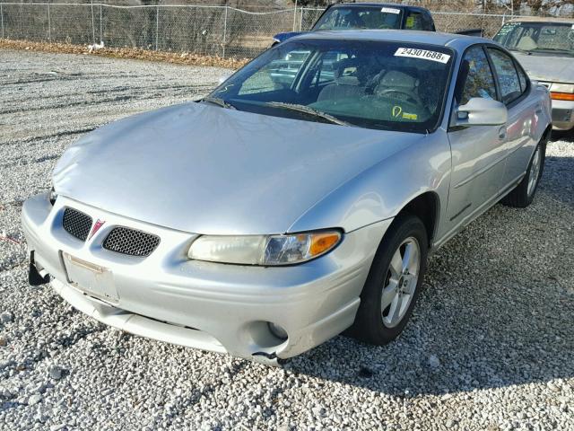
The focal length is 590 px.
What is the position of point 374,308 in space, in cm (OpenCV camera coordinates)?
(41, 44, 281)

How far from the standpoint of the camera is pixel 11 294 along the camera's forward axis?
3.44m

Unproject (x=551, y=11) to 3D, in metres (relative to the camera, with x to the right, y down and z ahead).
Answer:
(9.93, -7.67, 22.31)

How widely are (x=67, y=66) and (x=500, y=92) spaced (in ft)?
42.1

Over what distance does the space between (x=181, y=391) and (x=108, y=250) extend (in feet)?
2.36

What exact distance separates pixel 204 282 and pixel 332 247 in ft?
1.83

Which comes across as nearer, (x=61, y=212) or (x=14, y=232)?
(x=61, y=212)

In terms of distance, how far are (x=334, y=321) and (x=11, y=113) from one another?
7497 millimetres

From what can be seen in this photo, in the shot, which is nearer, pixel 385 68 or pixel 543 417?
pixel 543 417

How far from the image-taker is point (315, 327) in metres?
2.51

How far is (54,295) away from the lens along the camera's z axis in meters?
3.46

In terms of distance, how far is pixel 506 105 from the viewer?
4.46m

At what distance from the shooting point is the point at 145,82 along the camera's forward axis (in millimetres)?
12602

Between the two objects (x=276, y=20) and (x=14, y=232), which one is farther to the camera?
(x=276, y=20)

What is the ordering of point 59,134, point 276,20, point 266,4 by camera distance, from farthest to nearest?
point 266,4
point 276,20
point 59,134

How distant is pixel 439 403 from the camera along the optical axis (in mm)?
2713

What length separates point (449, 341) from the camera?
127 inches

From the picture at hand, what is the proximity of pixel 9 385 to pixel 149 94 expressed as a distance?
876cm

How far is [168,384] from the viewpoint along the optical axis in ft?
9.02

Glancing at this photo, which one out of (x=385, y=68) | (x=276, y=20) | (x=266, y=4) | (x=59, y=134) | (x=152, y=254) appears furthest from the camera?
(x=266, y=4)

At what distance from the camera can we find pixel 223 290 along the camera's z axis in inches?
93.8

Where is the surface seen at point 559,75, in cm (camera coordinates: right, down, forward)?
(364, -187, 793)

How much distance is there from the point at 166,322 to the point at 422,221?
5.20ft
